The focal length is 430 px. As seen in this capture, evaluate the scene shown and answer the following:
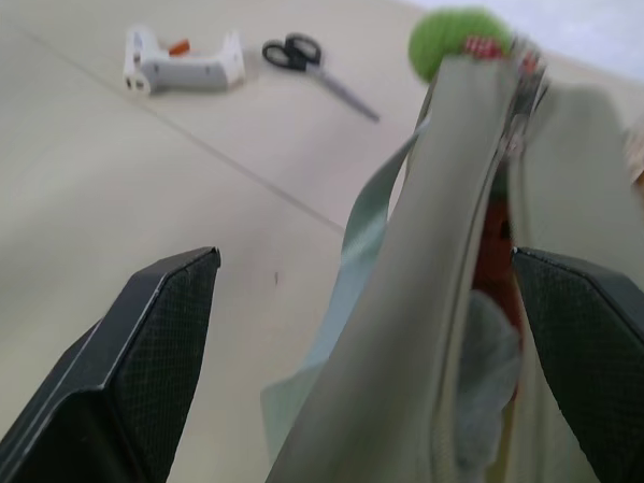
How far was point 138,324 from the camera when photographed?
6.5cm

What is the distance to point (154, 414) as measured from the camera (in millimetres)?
66

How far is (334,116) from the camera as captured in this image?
0.403 metres

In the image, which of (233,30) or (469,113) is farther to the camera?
(233,30)

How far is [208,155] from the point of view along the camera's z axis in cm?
36.6

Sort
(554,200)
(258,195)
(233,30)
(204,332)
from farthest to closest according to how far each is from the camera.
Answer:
1. (233,30)
2. (258,195)
3. (554,200)
4. (204,332)

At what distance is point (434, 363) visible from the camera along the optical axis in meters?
0.097

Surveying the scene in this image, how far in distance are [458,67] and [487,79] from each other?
0.57 inches

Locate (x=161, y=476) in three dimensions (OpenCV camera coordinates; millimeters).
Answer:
(-26, 38, 69)

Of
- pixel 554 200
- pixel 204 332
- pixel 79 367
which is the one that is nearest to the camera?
pixel 79 367

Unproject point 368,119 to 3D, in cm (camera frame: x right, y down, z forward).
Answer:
(4.4, -11.5, 40.1)

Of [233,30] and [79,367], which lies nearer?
[79,367]

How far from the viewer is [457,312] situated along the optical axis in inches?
4.56

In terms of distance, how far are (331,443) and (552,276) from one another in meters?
0.059

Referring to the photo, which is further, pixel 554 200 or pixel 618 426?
pixel 554 200

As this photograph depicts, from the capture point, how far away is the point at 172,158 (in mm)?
363

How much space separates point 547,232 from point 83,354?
0.114 meters

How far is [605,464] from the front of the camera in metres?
0.068

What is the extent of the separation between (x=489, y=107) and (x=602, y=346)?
104 mm

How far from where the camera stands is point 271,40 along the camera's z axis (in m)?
0.496

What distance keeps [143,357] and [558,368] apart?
75 mm

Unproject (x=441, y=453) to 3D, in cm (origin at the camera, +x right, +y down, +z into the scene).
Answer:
(2.4, 4.2, 8.5)

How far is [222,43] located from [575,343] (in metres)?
0.512
